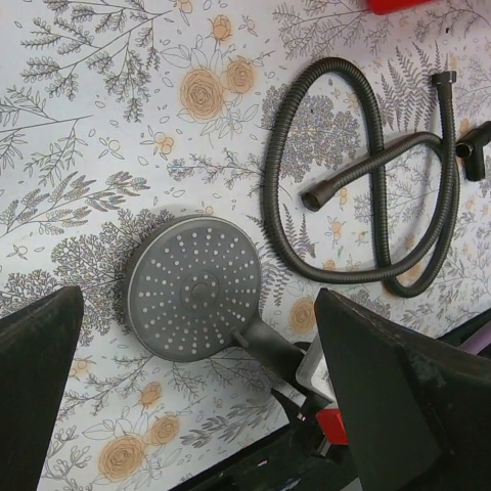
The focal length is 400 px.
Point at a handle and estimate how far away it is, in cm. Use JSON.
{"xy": [259, 340], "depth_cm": 34.3}
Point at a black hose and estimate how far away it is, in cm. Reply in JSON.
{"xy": [439, 232], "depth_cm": 46.4}
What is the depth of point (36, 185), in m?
0.268
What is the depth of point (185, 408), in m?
0.355
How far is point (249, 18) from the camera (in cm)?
33.0
